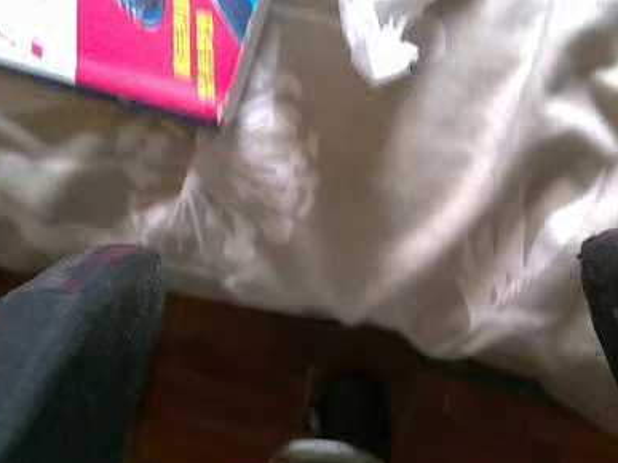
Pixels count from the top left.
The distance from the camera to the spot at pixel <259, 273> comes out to 259 mm.
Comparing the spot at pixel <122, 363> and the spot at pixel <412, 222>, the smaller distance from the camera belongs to the spot at pixel <122, 363>.
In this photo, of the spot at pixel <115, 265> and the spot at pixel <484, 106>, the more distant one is the spot at pixel <484, 106>.
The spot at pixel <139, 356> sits 94 mm from the camera.
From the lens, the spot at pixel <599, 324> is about 96 mm away.
